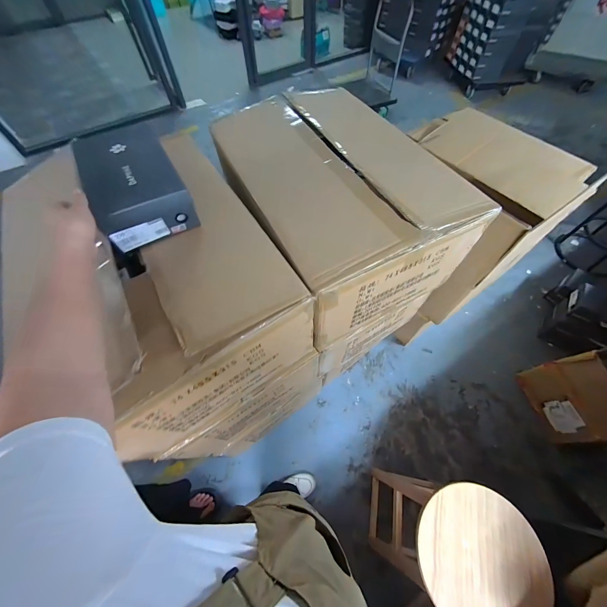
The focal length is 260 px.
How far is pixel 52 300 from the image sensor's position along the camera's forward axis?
335 mm

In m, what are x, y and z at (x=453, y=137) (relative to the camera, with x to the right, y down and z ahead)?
(0.726, -0.802, 1.272)

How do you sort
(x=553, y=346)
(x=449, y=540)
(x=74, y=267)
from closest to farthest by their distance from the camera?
(x=74, y=267) → (x=449, y=540) → (x=553, y=346)

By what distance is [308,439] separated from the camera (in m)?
1.238

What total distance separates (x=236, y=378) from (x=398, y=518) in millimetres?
744

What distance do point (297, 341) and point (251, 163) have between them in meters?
0.640

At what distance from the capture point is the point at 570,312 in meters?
1.295

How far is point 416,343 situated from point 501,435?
54.2 cm

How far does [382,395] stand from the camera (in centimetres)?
132.9

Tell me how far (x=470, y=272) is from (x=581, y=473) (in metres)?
1.017

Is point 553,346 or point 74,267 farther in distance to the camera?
point 553,346

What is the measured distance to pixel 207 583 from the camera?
18.0 cm

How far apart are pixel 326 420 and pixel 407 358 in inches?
21.84

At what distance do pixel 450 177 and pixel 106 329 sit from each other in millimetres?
895

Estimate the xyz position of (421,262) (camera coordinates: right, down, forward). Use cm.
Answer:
(28.4, -9.8, 63.4)

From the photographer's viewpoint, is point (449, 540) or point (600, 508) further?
point (600, 508)

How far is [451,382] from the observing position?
1.340m

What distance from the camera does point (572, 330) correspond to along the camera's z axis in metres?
1.278

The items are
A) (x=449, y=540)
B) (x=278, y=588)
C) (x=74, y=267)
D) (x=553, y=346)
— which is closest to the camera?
(x=278, y=588)

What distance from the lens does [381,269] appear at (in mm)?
566

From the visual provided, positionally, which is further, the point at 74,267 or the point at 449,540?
the point at 449,540

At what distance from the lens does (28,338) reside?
0.304m

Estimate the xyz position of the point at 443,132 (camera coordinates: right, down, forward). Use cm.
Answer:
(68.4, -83.5, 128.2)
